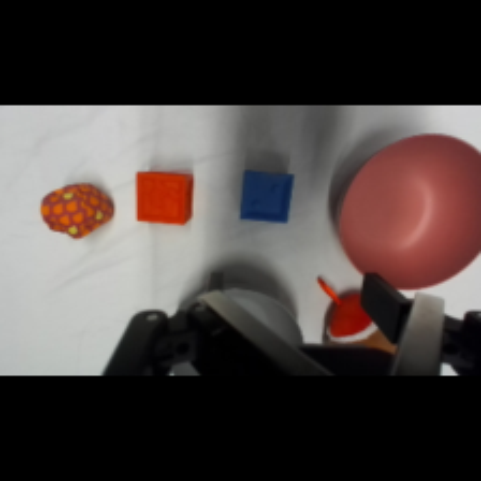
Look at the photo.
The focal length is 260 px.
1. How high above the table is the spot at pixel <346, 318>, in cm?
4.0cm.
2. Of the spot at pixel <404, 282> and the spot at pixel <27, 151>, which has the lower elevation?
The spot at pixel <27, 151>.
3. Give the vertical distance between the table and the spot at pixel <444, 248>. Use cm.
2.7cm.
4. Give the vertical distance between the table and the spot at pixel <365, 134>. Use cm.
0.0cm.
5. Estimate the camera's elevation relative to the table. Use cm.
35.1cm.
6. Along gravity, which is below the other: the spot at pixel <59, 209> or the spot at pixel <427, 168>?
The spot at pixel <427, 168>.
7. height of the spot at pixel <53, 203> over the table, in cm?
5.5cm.
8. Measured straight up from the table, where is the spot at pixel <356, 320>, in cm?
4.9cm.
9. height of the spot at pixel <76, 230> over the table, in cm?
5.0cm.
